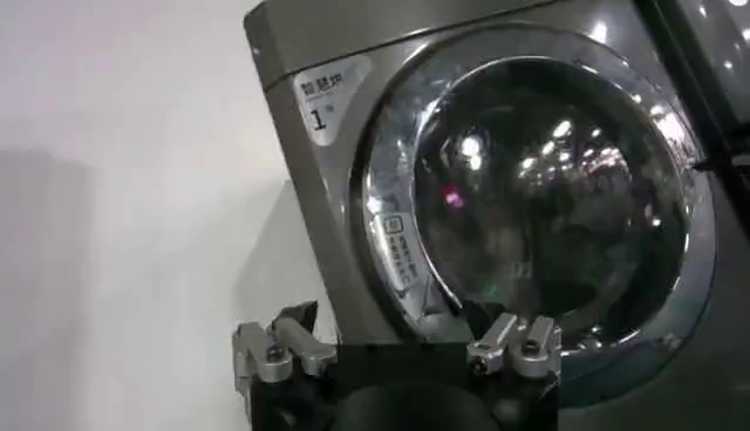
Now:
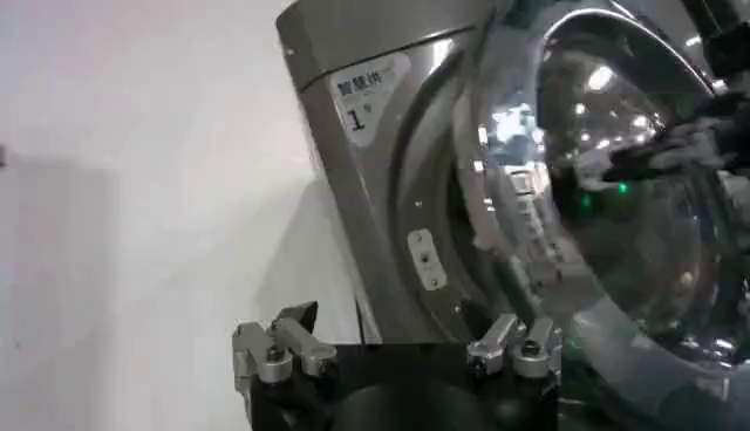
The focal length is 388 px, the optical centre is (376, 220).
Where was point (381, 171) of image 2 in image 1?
[343, 171]
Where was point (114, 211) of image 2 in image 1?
[90, 206]
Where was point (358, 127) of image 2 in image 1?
[320, 126]
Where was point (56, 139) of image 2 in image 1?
[30, 134]
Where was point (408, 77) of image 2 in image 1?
[370, 79]
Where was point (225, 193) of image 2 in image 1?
[203, 189]
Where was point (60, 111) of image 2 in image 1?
[33, 105]
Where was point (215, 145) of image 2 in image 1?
[192, 141]
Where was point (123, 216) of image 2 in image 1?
[100, 211]
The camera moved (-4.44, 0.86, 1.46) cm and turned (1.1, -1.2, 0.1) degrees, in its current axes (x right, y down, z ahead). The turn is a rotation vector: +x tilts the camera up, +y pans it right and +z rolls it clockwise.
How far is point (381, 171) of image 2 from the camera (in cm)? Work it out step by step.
Same point in image 1: (343, 171)
Lens distortion: small
Corrected for the turn = (343, 171) rotated by (-1.1, 1.2, -0.1) degrees = (351, 179)
Disparity in x = 351 - 381 = -30 px
Pixels from centre = 351 - 376 = -25 px
Depth = (focal length · move right - pixels from centre · move ahead) / disparity = (388 · (-4.44) - (-25) · 1.46) / (-30) = (-1722.72 - (-36.5)) / (-30) = -1686.22 / (-30) = 56.2 cm
